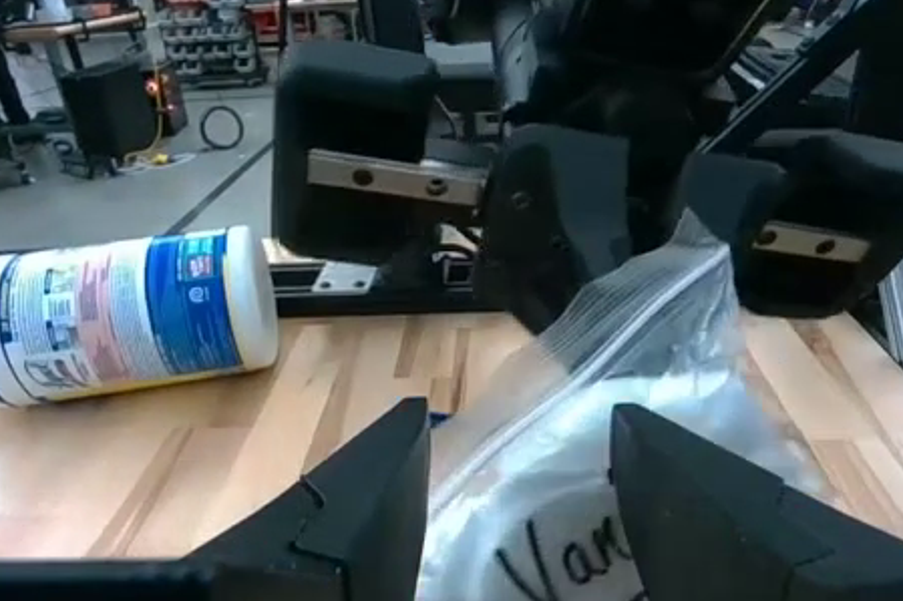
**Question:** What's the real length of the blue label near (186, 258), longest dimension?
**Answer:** 94mm.

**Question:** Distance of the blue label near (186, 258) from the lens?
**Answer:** 440mm.

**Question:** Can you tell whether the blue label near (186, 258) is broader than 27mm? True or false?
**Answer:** True.

